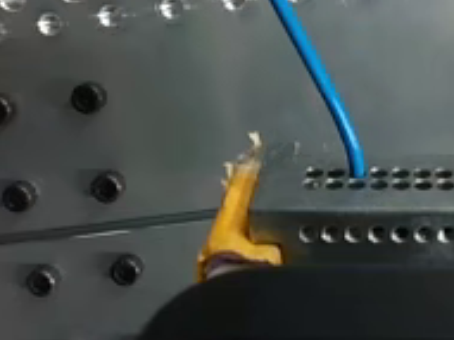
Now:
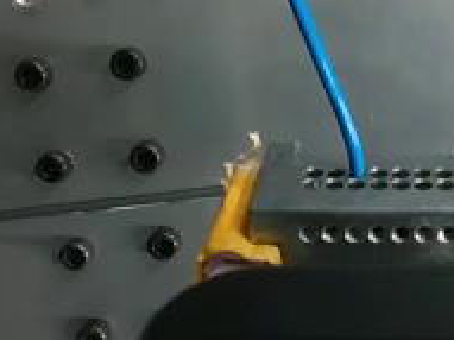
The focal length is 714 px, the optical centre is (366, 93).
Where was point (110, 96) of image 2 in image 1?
[72, 128]
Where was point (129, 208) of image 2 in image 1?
[92, 235]
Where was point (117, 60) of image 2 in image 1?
[78, 94]
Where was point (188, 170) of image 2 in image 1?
[148, 198]
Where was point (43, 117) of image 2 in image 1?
[8, 149]
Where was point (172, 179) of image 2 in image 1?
[131, 208]
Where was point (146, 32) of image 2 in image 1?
[106, 67]
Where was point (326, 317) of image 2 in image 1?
on the gripper
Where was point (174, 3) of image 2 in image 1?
[133, 39]
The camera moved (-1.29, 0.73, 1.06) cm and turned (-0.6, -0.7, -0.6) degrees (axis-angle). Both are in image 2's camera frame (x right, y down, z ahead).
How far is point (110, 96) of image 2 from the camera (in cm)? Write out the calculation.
In image 1: (72, 128)
Lens distortion: small
Without the rotation = (72, 128) rotated by (0.6, 0.7, 0.6) degrees = (82, 117)
Shift in x = 82 − 110 = -28 px
Pixels from centre = 82 − 366 = -284 px
Depth = (focal length × move right − pixels from centre × move ahead) ÷ shift = (714 × (-1.29) − (-284) × 1.06) ÷ (-28) = (-921.06 − (-301.04)) ÷ (-28) = -620.02 ÷ (-28) = 22.1 cm
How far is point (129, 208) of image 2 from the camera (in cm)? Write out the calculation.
In image 1: (92, 235)
Lens distortion: small
Without the rotation = (92, 235) rotated by (0.6, 0.7, 0.6) degrees = (101, 224)
Shift in x = 101 − 129 = -28 px
Pixels from centre = 101 − 366 = -265 px
Depth = (focal length × move right − pixels from centre × move ahead) ÷ shift = (714 × (-1.29) − (-265) × 1.06) ÷ (-28) = (-921.06 − (-280.9)) ÷ (-28) = -640.16 ÷ (-28) = 22.9 cm
